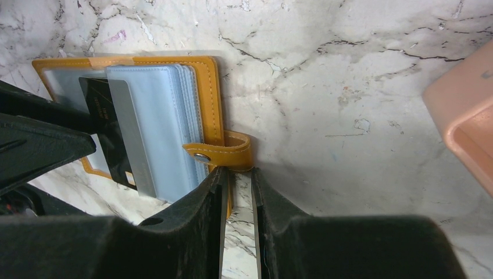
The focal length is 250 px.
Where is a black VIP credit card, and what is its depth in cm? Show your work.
Position in the image: (95, 85)
Edge pixels: (92, 77), (127, 186)
Size in pixels = √((127 − 92)² + (186 − 77)²) = 114 px
Real size ≈ 8.0 cm
Distance = focal length × real size / size in pixels = 250 × 8.0 / 114 = 17.5 cm
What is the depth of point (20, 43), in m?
0.208
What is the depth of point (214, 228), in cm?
9.8
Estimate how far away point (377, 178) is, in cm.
12.0
